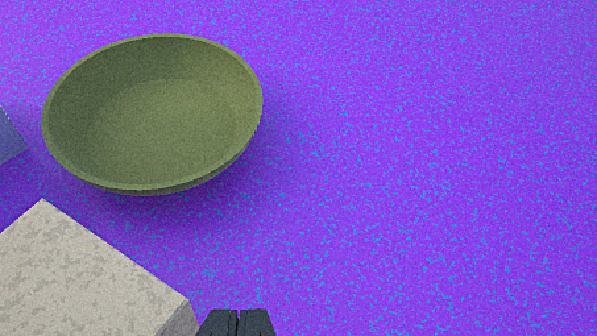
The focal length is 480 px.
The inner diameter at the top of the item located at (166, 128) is 10.8 cm.
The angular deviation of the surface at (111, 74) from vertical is 36 deg.
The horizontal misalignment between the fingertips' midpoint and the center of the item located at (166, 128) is 15.2 cm.
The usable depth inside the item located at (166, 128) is 2.1 cm.
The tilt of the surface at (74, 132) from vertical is 40 deg.
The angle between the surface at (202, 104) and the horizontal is 0 deg.
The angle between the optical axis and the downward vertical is 37 deg.
